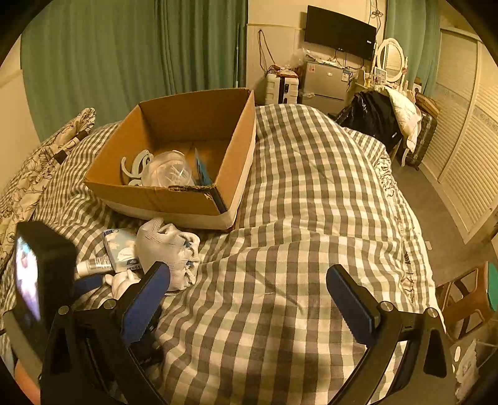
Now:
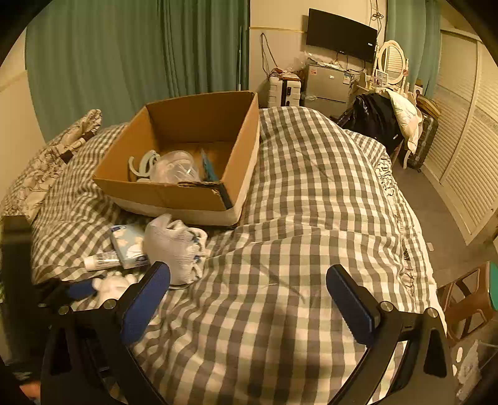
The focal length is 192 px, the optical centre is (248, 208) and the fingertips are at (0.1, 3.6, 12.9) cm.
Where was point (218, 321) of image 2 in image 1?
[212, 332]
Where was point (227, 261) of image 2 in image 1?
[222, 267]
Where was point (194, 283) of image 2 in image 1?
[187, 290]
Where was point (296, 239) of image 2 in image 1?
[294, 245]
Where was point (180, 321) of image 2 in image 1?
[173, 332]
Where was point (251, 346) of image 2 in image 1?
[246, 359]
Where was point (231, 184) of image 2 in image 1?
[225, 188]
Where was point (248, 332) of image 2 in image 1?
[243, 344]
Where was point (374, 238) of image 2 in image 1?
[375, 244]
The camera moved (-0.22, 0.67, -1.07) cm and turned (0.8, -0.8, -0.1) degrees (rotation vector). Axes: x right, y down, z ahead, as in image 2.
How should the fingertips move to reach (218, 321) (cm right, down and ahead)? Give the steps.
In image 1: (212, 332)
Lens distortion: too large to triangulate
Estimated depth ≈ 13.2 cm
Right of the camera ≈ -2.4 cm
Down from the camera ≈ 8.9 cm
Offset = (right, down, depth) - fingertips = (-2.4, 8.9, 13.2) - (0.1, 3.6, 12.9) = (-2.5, 5.3, 0.3) cm
Between the fingers? no
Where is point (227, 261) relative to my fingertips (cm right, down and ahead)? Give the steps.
In image 1: (222, 267)
Lens distortion: small
With the camera's turn undone = (222, 267) rotated by (-0.8, 0.8, 0.1) degrees = (225, 270)
Shift in y = 270 - 261 = 9 px, too small to triangulate
Estimated depth ≈ 18.6 cm
Right of the camera = (x - centre x) · depth / focal length = (227 - 248) · 18.6 / 192 = -2.0 cm
Down from the camera = (y - centre y) · depth / focal length = (261 - 208) · 18.6 / 192 = 5.1 cm
Offset = (right, down, depth) - fingertips = (-2.0, 5.1, 18.6) - (0.1, 3.6, 12.9) = (-2.1, 1.5, 5.7) cm
Between the fingers? no
